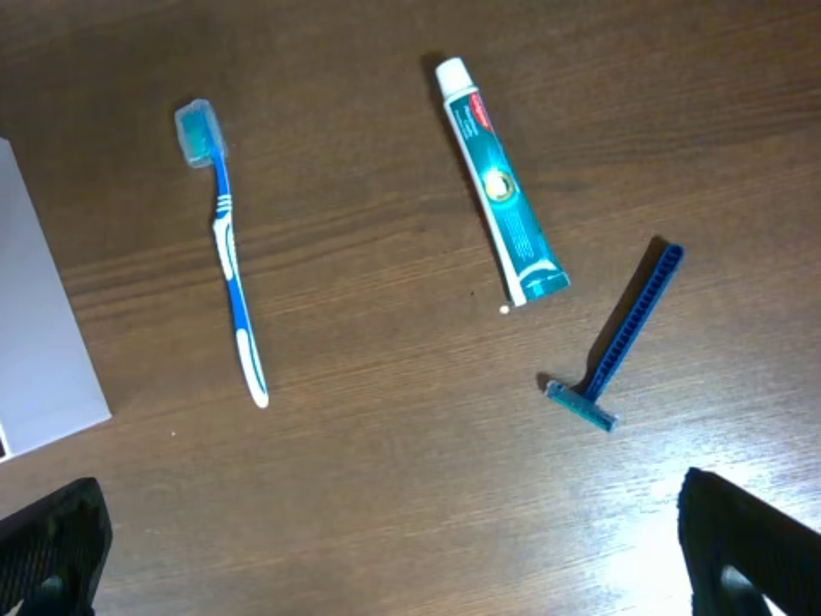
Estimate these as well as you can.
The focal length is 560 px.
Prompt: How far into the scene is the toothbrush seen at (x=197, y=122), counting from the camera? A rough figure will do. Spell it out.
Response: Thirty-four centimetres

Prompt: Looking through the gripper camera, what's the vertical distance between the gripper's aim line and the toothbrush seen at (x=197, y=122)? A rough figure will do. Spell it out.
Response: Three centimetres up

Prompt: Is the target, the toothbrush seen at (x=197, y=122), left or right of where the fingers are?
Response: Left

